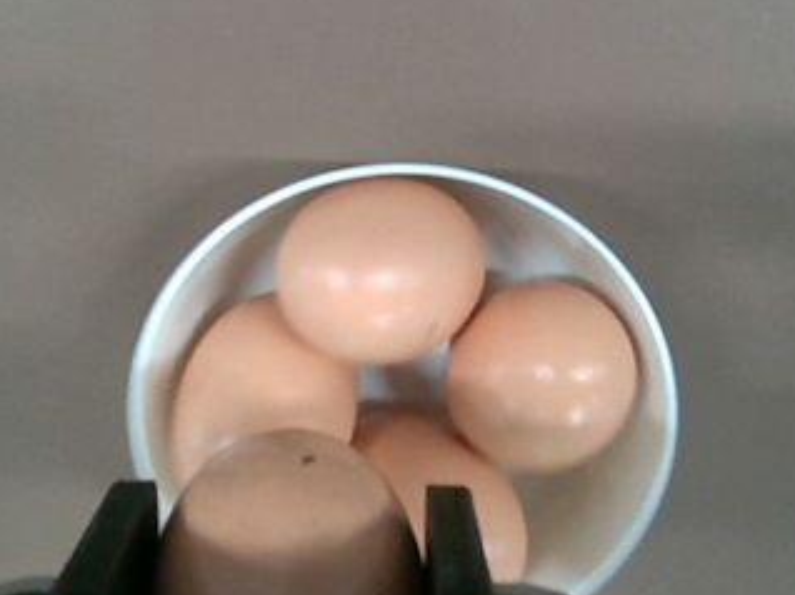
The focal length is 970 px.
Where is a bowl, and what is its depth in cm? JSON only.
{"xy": [588, 513], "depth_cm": 22.5}
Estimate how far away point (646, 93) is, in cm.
23.6
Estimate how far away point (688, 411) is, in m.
0.26
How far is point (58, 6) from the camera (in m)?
0.24
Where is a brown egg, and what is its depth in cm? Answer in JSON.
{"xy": [543, 358], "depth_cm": 20.6}
